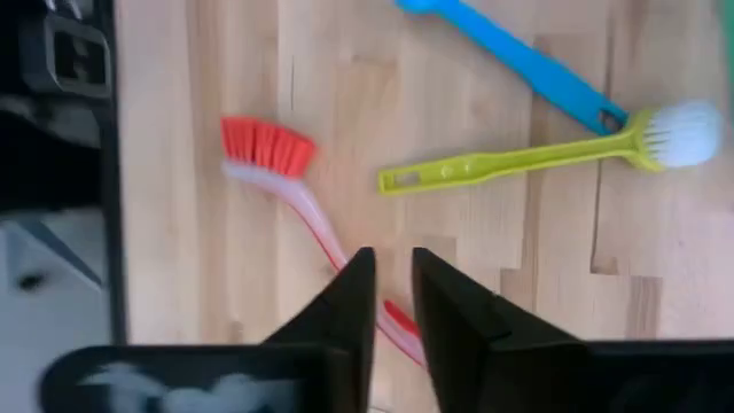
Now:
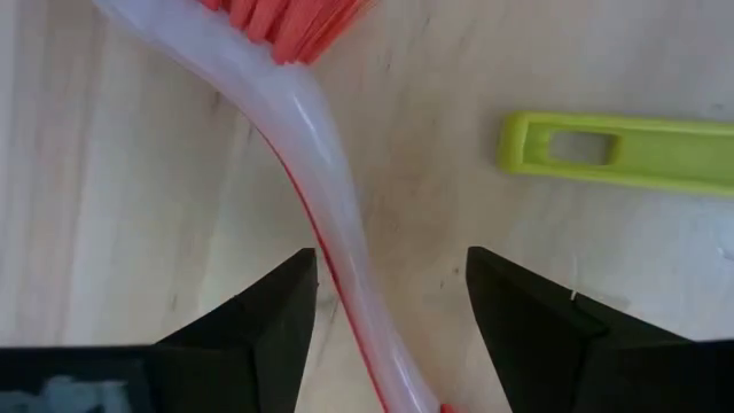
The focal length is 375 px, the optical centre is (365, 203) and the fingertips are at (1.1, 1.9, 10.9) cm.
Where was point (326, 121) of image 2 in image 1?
[314, 195]
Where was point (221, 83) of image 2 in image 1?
[273, 191]
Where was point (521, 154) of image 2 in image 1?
[383, 187]
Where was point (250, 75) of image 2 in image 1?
[282, 186]
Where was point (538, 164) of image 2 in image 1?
[391, 190]
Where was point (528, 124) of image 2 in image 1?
[383, 176]
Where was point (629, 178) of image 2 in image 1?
[428, 186]
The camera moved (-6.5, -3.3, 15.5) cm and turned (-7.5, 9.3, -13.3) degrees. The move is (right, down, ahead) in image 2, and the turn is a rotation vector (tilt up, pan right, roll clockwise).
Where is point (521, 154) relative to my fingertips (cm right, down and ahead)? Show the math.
Match in image 1: (383, 187)
Lens distortion: small
Without the rotation = (383, 187) rotated by (7.5, -9.3, 13.3) degrees = (331, 135)
Disparity in x = 331 - 521 = -190 px
Pixels from centre = 331 - 365 = -34 px
Depth = (focal length * move right - pixels from centre * move ahead) / disparity = (375 * (-6.5) - (-34) * 15.5) / (-190) = (-2437.5 - (-527)) / (-190) = -1910.5 / (-190) = 10.1 cm
Right of the camera = (x - centre x) * depth / focal length = (521 - 365) * 10.1 / 375 = 4.2 cm
Down from the camera = (y - centre y) * depth / focal length = (154 - 203) * 10.1 / 375 = -1.3 cm
From the fingertips = (right, down, depth) - fingertips = (4.2, -1.3, 10.1) - (1.1, 1.9, 10.9) = (3.1, -3.2, -0.8) cm
If I closed now, would that point be between the fingertips? no
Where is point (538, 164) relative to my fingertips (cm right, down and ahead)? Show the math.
Match in image 1: (391, 190)
Lens distortion: small
Without the rotation = (391, 190) rotated by (7.5, -9.3, 13.3) degrees = (338, 140)
Disparity in x = 338 - 538 = -200 px
Pixels from centre = 338 - 365 = -27 px
Depth = (focal length * move right - pixels from centre * move ahead) / disparity = (375 * (-6.5) - (-27) * 15.5) / (-200) = (-2437.5 - (-418.5)) / (-200) = -2019 / (-200) = 10.1 cm
Right of the camera = (x - centre x) * depth / focal length = (538 - 365) * 10.1 / 375 = 4.7 cm
Down from the camera = (y - centre y) * depth / focal length = (164 - 203) * 10.1 / 375 = -1.1 cm
From the fingertips = (right, down, depth) - fingertips = (4.7, -1.1, 10.1) - (1.1, 1.9, 10.9) = (3.6, -3.0, -0.8) cm
If I closed now, would that point be between the fingertips? no
